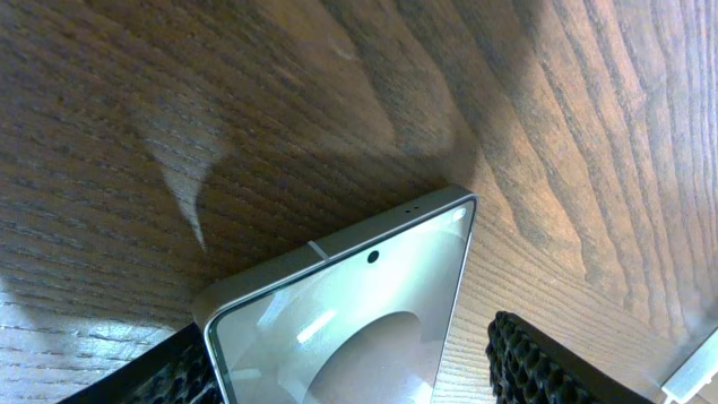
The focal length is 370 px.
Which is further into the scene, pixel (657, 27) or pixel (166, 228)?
Pixel (657, 27).
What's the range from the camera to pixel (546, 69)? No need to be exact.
Roughly 108 millimeters.
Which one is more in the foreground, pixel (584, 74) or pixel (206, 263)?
Pixel (206, 263).
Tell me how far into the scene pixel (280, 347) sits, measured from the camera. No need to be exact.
Roughly 87 millimeters.
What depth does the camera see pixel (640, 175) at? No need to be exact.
Roughly 170 millimeters.
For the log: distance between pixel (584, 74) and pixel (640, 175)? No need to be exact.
Roughly 85 millimeters.
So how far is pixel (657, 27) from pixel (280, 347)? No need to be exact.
Roughly 156 millimeters.
